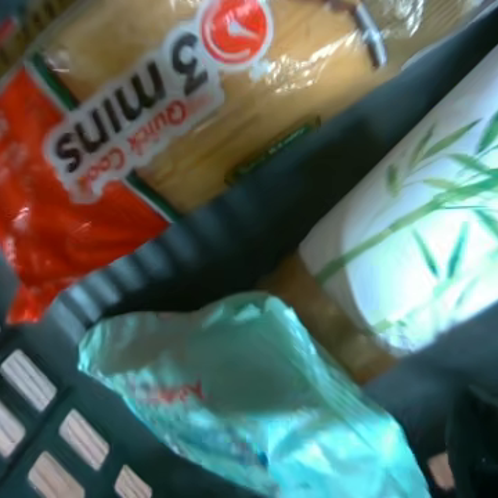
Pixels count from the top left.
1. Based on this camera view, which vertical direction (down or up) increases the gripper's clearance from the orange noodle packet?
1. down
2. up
1. down
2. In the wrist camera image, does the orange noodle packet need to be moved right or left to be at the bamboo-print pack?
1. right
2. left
1. right
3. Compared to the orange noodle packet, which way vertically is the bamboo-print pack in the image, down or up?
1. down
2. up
1. down
